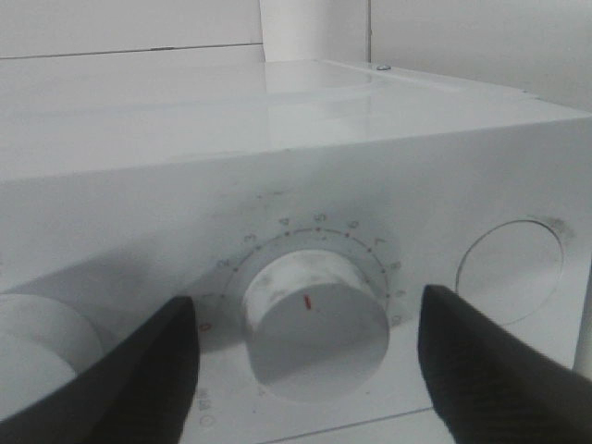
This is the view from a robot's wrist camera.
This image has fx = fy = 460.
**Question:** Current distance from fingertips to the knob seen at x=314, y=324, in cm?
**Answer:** 2.5 cm

